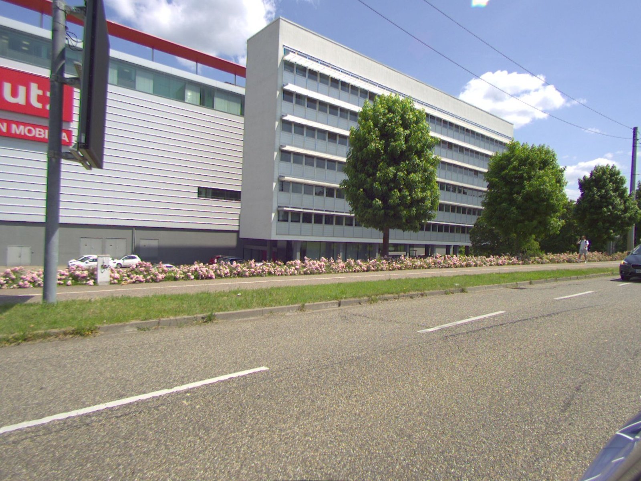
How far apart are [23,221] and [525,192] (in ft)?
164

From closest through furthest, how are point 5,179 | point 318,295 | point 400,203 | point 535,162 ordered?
1. point 318,295
2. point 400,203
3. point 535,162
4. point 5,179

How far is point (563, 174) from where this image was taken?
1000 inches

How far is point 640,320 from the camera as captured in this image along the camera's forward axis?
7.55 metres

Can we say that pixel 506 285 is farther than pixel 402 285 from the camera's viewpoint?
Yes

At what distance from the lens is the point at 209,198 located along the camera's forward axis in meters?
58.2

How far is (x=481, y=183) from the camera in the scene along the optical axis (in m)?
75.2

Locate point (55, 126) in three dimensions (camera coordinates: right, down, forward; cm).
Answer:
(-487, -202, 714)

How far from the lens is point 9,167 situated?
4282 cm

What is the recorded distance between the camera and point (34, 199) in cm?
4444

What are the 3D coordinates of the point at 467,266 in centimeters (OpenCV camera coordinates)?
(743, 125, 2041)

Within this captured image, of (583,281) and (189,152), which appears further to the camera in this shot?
(189,152)

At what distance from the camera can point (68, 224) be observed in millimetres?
46889

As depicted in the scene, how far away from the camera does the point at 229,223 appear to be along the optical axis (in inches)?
2376

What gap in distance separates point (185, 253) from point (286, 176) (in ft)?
69.2

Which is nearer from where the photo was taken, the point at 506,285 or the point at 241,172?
the point at 506,285

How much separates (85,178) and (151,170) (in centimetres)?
795

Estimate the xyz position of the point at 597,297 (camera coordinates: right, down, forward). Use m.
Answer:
(7.25, 1.43, 10.64)

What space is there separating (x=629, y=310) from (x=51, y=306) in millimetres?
11493

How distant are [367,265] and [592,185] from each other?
87.3 feet

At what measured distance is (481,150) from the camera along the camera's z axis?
74.5 m

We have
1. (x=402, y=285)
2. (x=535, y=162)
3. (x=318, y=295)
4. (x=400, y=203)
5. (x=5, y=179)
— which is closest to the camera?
(x=318, y=295)

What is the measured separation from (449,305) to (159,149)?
52315mm
